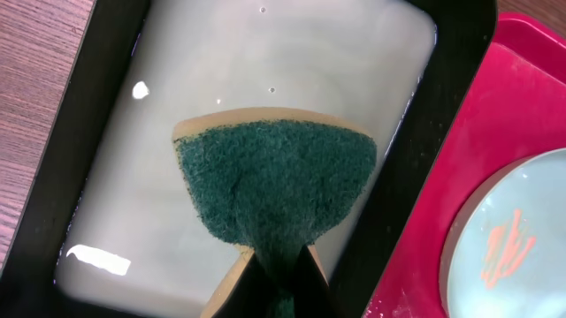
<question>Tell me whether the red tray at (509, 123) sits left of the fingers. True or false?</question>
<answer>False</answer>
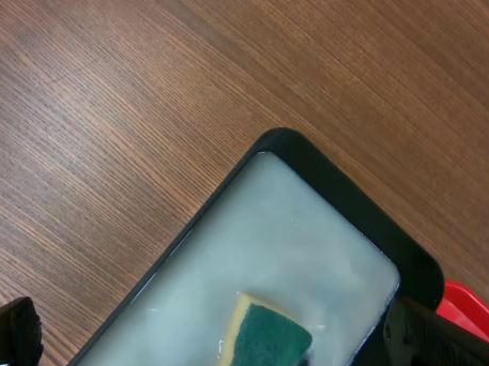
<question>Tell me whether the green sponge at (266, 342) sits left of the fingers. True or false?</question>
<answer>False</answer>
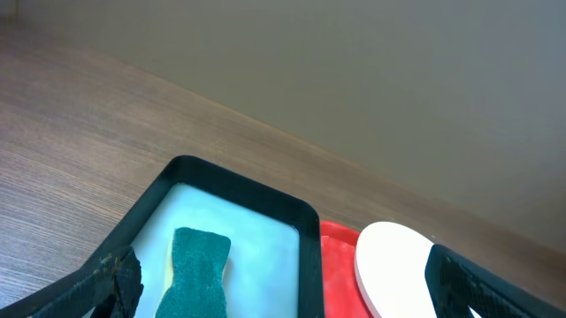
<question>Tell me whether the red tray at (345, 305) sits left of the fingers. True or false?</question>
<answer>False</answer>
